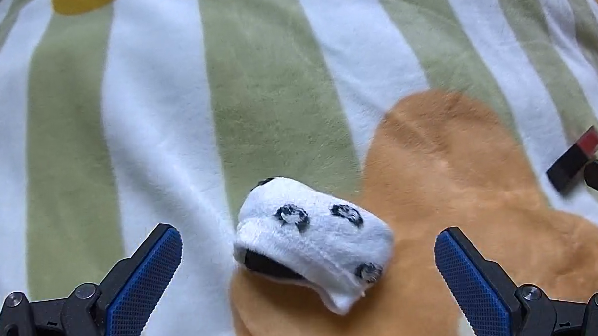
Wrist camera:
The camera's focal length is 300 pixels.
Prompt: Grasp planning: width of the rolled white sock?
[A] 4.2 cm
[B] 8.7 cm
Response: A

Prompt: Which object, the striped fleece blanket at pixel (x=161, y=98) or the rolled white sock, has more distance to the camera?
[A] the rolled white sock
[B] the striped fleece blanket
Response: B

